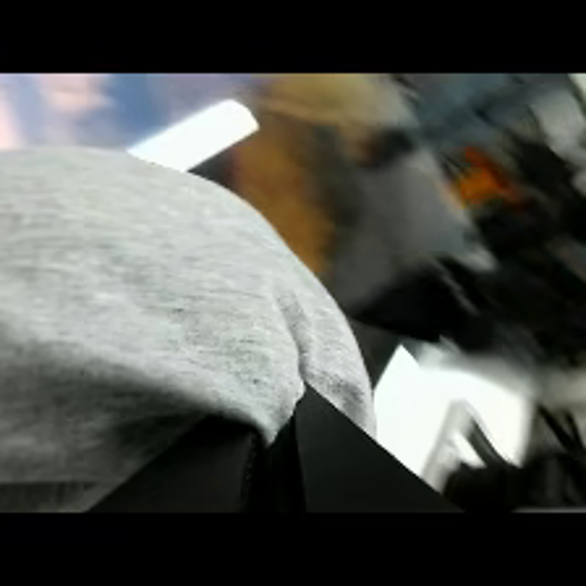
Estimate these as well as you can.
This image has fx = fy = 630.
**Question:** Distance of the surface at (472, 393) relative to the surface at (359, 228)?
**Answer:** ~30.8 cm

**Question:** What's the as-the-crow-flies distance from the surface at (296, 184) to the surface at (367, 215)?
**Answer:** ~14.2 cm

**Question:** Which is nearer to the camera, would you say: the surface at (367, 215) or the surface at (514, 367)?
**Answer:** the surface at (367, 215)

